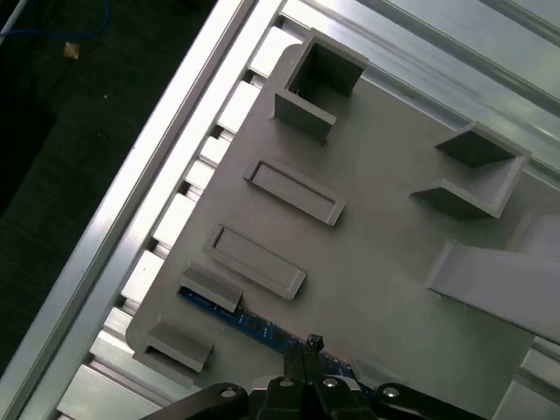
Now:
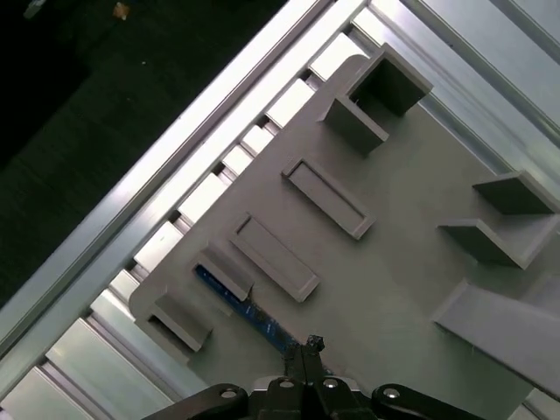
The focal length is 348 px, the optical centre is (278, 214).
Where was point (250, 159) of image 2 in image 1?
[212, 171]
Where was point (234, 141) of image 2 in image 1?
[193, 156]
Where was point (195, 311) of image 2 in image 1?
[192, 332]
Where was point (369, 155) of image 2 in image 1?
[327, 140]
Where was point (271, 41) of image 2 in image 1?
[206, 51]
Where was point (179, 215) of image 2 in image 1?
[157, 242]
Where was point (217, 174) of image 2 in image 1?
[184, 193]
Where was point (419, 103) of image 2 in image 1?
[365, 78]
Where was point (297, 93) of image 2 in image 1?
[243, 95]
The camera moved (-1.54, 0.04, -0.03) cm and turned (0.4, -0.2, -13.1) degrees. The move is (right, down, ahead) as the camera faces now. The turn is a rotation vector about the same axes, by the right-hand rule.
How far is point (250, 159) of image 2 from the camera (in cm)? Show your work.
In image 1: (212, 171)
Lens distortion: small
With the camera's turn undone = (212, 171) rotated by (-0.4, 0.2, 13.1) degrees = (224, 160)
Parallax in x = 224 - 250 = -26 px
Pixels from centre = 224 - 278 = -54 px
Depth = (focal length * move right - pixels from centre * move ahead) / parallax = (348 * (-1.54) - (-54) * (-0.03)) / (-26) = (-535.92 - 1.62) / (-26) = -537.54 / (-26) = 20.7 cm
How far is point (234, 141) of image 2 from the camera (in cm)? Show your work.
In image 1: (193, 156)
Lens distortion: small
With the camera's turn undone = (193, 156) rotated by (-0.4, 0.2, 13.1) degrees = (209, 141)
Parallax in x = 209 - 234 = -25 px
Pixels from centre = 209 - 278 = -69 px
Depth = (focal length * move right - pixels from centre * move ahead) / parallax = (348 * (-1.54) - (-69) * (-0.03)) / (-25) = (-535.92 - 2.07) / (-25) = -537.99 / (-25) = 21.5 cm
